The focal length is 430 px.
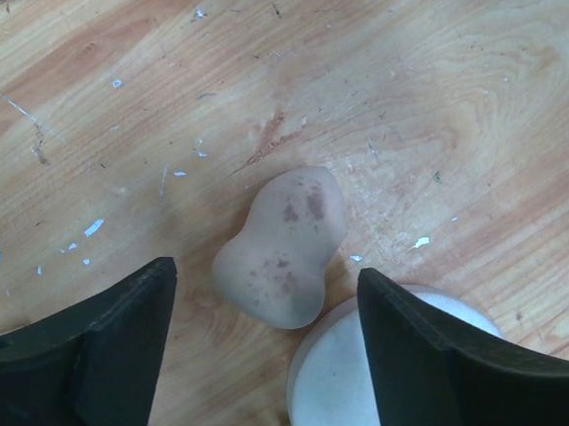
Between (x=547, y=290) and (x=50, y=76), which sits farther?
(x=547, y=290)

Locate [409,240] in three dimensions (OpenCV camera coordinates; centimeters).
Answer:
(4.8, 1.1, 16.7)

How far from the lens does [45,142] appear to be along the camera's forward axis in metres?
0.154

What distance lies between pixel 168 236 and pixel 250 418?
0.258ft

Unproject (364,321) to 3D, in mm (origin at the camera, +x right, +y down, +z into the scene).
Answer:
(26, 35, 139)

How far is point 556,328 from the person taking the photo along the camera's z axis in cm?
17.4

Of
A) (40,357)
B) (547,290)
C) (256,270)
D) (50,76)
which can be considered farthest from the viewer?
(547,290)

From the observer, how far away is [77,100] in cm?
15.4

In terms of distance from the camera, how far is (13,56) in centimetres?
15.1

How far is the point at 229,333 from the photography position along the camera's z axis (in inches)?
6.43

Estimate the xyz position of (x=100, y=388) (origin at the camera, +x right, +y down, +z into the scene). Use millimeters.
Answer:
(-37, 35, 82)

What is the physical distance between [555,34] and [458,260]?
0.309ft

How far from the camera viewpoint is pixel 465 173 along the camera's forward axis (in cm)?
16.7

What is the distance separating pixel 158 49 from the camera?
15.5 centimetres

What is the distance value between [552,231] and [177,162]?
14.9cm

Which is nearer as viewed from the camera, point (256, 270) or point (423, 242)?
point (256, 270)

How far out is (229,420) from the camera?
16.5 centimetres

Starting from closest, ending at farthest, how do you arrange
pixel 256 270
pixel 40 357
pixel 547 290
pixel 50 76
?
1. pixel 40 357
2. pixel 256 270
3. pixel 50 76
4. pixel 547 290

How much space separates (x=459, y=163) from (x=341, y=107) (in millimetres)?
51

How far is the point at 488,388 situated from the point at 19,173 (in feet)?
0.532

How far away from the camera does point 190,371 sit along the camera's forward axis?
0.163 meters

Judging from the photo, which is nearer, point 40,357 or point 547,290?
point 40,357

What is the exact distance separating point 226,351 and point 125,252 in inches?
2.13
